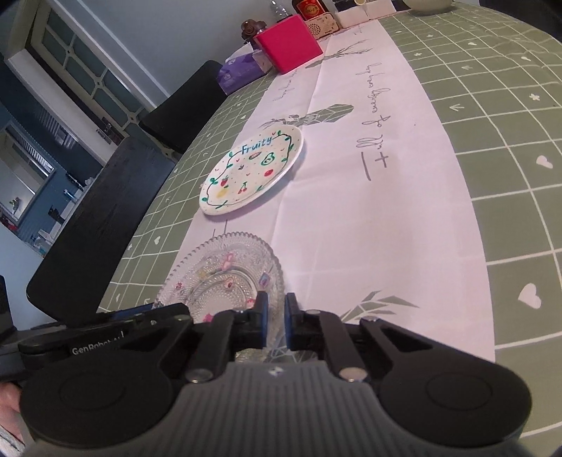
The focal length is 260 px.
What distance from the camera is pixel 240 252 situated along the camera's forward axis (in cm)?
19.2

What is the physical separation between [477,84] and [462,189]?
166mm

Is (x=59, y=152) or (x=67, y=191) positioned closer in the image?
(x=59, y=152)

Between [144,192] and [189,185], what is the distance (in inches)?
6.65

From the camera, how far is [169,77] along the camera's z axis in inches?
38.09

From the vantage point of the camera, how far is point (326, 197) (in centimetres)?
21.1

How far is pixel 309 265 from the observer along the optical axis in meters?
0.180

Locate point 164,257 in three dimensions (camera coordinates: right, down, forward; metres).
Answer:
(-0.142, 0.026, 0.311)

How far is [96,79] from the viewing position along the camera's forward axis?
44.21 inches

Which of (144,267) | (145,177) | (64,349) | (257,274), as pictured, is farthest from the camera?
(145,177)

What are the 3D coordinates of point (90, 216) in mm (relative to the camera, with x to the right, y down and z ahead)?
(-366, -40, 421)

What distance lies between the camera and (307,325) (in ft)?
0.317

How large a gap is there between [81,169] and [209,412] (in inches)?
90.10

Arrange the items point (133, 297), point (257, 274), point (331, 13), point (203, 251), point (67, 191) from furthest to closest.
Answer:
point (67, 191)
point (331, 13)
point (133, 297)
point (203, 251)
point (257, 274)

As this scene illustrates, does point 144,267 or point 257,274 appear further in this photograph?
point 144,267

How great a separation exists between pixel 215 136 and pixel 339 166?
1.131 ft

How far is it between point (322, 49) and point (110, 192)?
1.964ft

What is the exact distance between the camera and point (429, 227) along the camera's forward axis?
0.144 metres

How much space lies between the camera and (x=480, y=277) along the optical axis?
10.9 centimetres

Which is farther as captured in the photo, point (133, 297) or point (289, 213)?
point (133, 297)

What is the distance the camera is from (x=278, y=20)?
0.674 m

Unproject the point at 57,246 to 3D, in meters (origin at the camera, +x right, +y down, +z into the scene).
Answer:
(-0.404, 0.019, 0.358)

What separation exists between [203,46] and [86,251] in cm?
89.1
